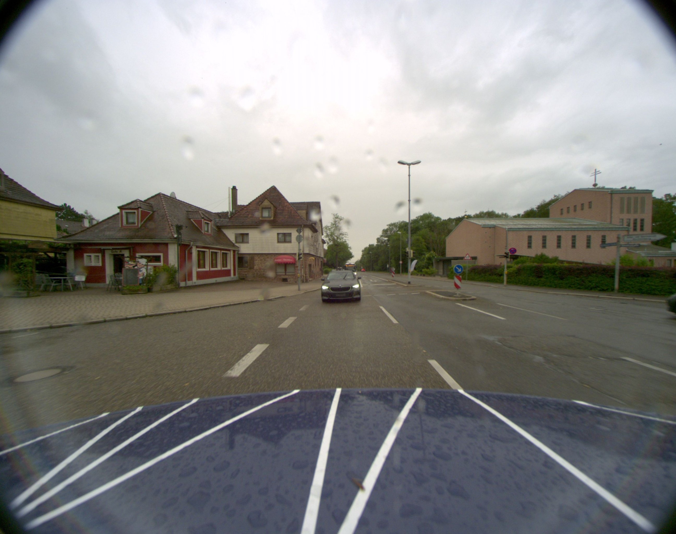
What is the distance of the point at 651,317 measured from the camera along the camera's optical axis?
26.9 feet

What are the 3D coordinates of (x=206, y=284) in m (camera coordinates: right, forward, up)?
(-11.09, 19.76, -1.22)

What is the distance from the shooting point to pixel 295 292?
1738cm

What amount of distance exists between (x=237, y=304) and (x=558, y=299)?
1708 centimetres

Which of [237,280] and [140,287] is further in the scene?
[237,280]

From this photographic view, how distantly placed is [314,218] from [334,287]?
72.9 feet

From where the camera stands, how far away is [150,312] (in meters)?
9.57

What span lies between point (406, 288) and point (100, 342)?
17110mm

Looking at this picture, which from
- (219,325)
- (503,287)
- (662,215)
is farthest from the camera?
(662,215)

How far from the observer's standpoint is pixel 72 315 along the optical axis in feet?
28.1

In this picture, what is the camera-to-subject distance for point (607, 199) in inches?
1740

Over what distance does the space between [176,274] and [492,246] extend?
161 ft

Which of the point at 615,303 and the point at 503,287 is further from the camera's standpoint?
the point at 503,287

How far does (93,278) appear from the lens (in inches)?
638

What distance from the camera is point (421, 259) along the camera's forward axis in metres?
63.8

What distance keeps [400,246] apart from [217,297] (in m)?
61.1

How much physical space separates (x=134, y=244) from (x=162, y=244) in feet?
6.67

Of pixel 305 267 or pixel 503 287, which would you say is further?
pixel 305 267

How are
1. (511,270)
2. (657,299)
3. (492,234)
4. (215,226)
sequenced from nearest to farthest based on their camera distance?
(657,299), (511,270), (215,226), (492,234)

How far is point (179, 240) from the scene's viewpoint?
49.3 ft

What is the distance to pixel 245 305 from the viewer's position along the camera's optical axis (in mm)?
11841

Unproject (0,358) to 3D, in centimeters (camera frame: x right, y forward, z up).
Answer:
(-713, 500, -187)

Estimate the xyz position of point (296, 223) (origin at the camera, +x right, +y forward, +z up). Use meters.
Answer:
(-4.51, 25.20, 4.86)
